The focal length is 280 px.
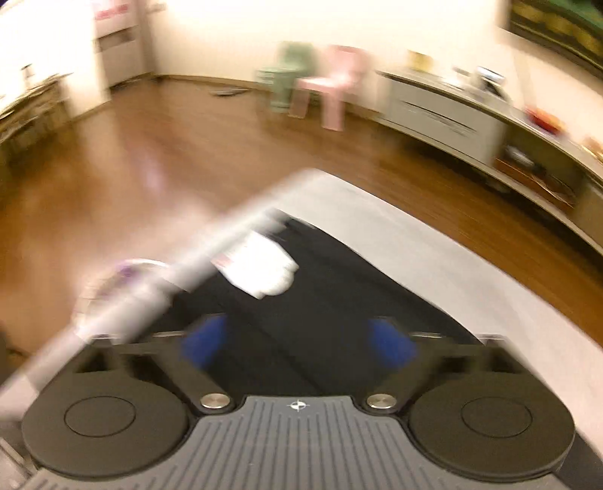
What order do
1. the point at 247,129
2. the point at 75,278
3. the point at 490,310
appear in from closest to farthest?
1. the point at 490,310
2. the point at 75,278
3. the point at 247,129

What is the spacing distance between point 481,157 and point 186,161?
203.0 centimetres

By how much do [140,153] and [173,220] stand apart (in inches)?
45.33

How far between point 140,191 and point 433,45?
2308 millimetres

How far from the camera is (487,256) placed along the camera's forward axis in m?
1.216

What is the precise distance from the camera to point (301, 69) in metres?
2.086

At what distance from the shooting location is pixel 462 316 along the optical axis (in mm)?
369

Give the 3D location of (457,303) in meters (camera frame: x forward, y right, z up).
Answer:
(0.384, 0.242, -0.077)

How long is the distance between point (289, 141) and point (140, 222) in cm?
120.9

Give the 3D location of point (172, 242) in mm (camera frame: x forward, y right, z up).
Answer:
(1386, -680, 61)

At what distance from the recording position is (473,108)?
4.126ft

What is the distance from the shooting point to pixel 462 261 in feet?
1.443

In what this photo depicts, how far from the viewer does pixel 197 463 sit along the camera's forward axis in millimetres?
37

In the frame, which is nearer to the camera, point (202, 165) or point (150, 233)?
point (150, 233)

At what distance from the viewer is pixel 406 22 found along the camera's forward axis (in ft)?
4.638

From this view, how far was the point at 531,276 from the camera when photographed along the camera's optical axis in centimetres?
111.9

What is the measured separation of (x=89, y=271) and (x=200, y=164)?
1061 mm

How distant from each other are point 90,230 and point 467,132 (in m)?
2.453

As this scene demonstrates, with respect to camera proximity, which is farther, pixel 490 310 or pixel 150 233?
pixel 150 233

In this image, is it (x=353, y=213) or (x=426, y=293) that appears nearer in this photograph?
(x=426, y=293)

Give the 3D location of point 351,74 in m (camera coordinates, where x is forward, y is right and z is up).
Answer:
(1.866, 0.394, 1.408)

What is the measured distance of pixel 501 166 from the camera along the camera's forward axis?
133.6 cm

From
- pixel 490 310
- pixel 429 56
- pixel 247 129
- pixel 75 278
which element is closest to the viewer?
pixel 490 310
